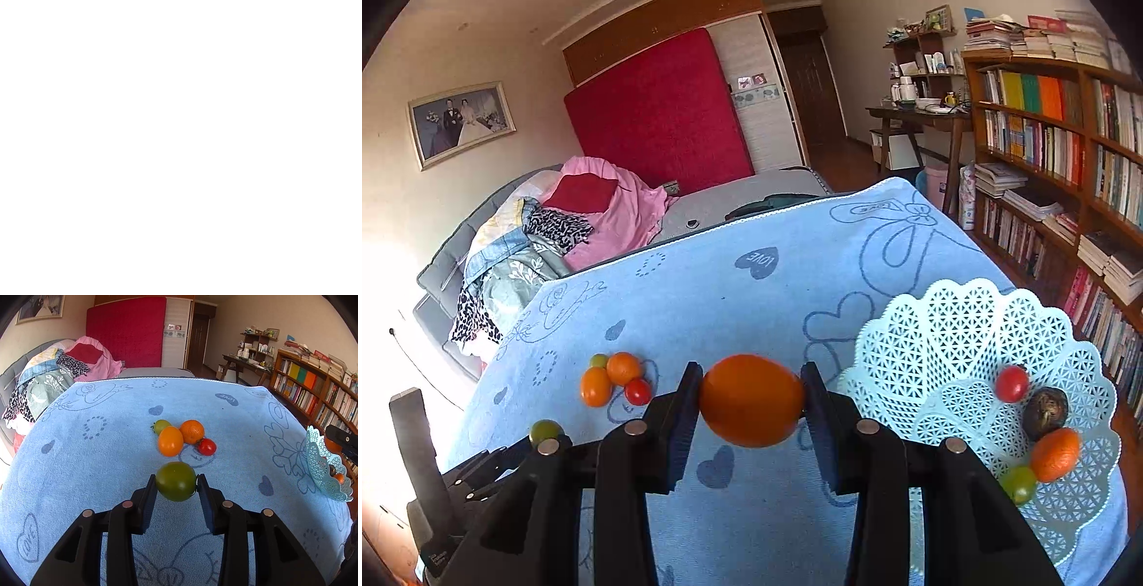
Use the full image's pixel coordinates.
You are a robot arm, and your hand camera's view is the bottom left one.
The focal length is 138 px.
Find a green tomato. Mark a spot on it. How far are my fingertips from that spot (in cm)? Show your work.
Where the fingertips would meet: at (177, 478), depth ≈ 13.1 cm
Green tomato: at (176, 480), depth ≈ 10.0 cm
Ahead = object depth - fingertip depth = 10.0 - 13.1 = -3.1 cm
Right of the fingertips ≈ -0.1 cm
Down from the fingertips ≈ -0.6 cm
Distance = sqrt(ahead^2 + right^2 + down^2) = sqrt((-3.1)^2 + (-0.1)^2 + (-0.6)^2) = 3.2 cm
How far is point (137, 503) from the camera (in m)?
0.076
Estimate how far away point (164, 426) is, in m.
0.212
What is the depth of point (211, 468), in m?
0.191
